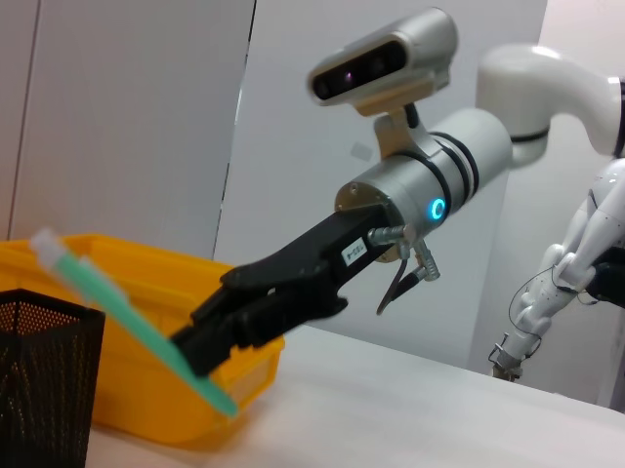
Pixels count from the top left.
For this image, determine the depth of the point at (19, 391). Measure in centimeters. approximately 32.6 cm
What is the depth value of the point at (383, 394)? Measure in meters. approximately 0.646 m
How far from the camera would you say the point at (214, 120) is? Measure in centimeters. approximately 83.2 cm
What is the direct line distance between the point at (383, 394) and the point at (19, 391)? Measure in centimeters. approximately 40.9 cm
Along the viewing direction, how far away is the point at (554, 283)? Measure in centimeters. approximately 186.8 cm
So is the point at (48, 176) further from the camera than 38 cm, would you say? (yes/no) yes
